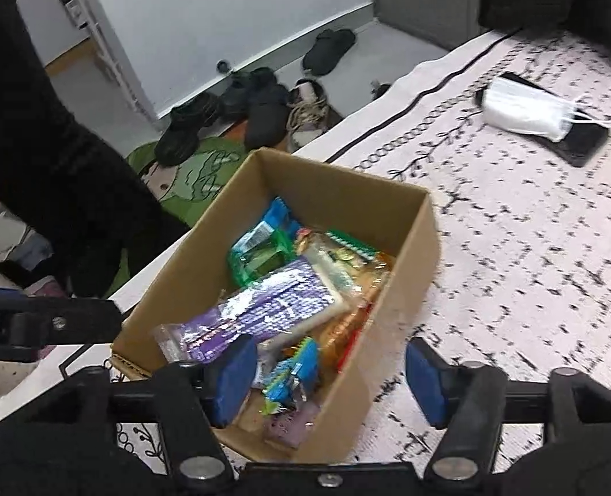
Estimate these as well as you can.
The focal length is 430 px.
<question>camera-to-point at x=299, y=51 minus camera-to-point at x=449, y=320, in centimeters? Just the number.</question>
<answer>109.4</answer>
<question>What is the depth value of the blue packet at x=292, y=371, in centimeters? Just the number.</question>
<answer>26.3</answer>
<question>I'm trying to tell which is farther from the camera, the point at x=109, y=76 or the point at x=291, y=411.</question>
<answer>point at x=109, y=76</answer>
<question>What's the z-distance of the point at x=437, y=386 from the camera, in centimeters? Just the number.</question>
<answer>9.6</answer>
<question>what is distance of the patterned bed cover at x=606, y=265 to the camera
Give it in centimeters. Just the number.</question>
<answer>30.8</answer>
